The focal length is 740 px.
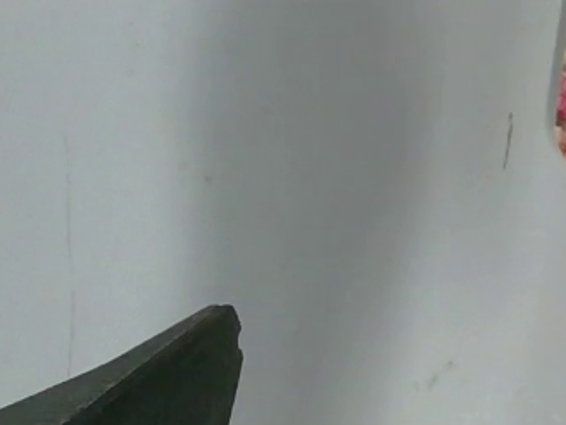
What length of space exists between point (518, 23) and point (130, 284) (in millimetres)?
217

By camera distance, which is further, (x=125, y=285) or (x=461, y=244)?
(x=125, y=285)

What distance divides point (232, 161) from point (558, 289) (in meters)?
0.162

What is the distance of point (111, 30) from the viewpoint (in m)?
0.369

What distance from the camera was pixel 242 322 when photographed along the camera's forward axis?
357mm

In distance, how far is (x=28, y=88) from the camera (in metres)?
0.379

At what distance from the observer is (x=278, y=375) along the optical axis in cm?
35.3

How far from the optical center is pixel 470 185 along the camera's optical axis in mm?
332

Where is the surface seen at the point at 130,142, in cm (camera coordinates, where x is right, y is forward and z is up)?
(-6.8, 36.8, 3.2)

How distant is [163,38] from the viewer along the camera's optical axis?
0.364 m

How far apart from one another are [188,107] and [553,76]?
168 millimetres

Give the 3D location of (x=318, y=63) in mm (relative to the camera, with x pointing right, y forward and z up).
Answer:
(17, 347, 68)

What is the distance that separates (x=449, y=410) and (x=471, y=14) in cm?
18.3

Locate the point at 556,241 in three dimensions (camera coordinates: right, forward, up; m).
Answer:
(0.124, 0.323, -0.013)

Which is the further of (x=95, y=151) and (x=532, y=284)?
(x=95, y=151)

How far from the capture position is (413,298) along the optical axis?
0.338m

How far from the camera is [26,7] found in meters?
0.378

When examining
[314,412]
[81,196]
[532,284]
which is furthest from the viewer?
[81,196]

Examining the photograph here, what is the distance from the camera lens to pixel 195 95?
0.361 meters

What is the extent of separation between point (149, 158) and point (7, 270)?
0.086 m

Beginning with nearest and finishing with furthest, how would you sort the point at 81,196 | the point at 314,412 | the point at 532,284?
1. the point at 532,284
2. the point at 314,412
3. the point at 81,196

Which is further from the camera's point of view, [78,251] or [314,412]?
[78,251]

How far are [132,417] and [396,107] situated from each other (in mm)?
258
